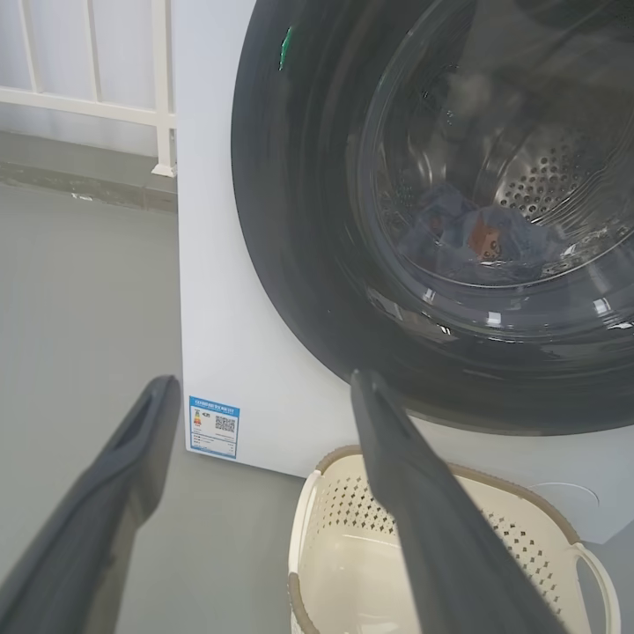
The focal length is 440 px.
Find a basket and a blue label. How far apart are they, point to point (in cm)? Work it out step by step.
Basket: pixel (340, 519), depth ≈ 54.6 cm
Blue label: pixel (214, 426), depth ≈ 56.6 cm
Gap across the image ≈ 19.6 cm
Depth gap = 56.6 − 54.6 = 2.0 cm
Distance = √(gap across the image² + depth gap²) = √(19.6² + 2.0²) = 19.7 cm
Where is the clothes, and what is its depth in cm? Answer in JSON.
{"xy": [481, 242], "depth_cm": 46.1}
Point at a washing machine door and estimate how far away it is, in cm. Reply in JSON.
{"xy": [287, 221], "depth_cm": 34.5}
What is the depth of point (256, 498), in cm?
57.7
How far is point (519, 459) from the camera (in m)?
0.49
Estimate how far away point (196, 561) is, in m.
0.51
